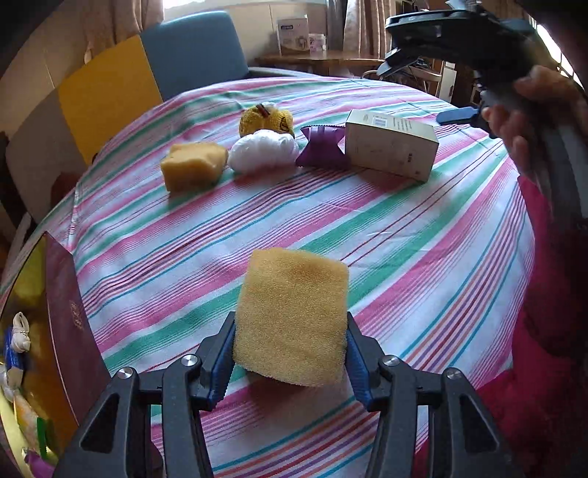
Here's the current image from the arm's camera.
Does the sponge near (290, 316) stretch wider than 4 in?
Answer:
no
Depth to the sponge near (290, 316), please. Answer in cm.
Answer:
9.5 cm
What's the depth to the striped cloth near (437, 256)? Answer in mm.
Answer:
157 mm
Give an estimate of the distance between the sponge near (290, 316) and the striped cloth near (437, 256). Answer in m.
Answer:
0.139 m
